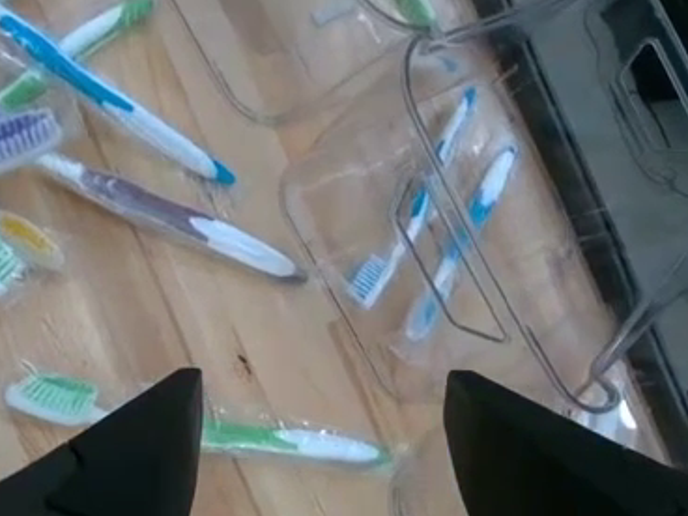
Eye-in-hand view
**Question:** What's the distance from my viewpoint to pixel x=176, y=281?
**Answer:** It's roughly 26.7 cm from the lens.

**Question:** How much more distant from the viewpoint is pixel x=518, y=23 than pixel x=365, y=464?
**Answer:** Pixel x=518, y=23 is farther by 16.2 cm.

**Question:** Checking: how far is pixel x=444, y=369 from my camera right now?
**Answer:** Its depth is about 35.5 cm.

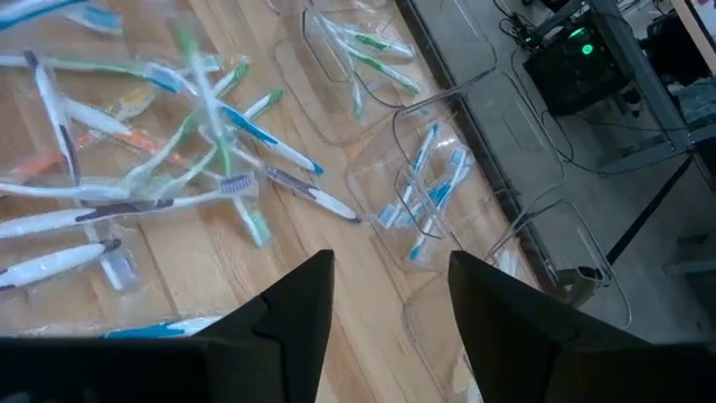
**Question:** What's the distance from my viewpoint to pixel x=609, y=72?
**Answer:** It's roughly 242.2 cm from the lens.

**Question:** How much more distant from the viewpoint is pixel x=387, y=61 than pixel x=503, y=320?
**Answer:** Pixel x=387, y=61 is farther by 44.1 cm.

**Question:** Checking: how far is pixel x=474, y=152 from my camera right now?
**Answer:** Its depth is about 54.9 cm.

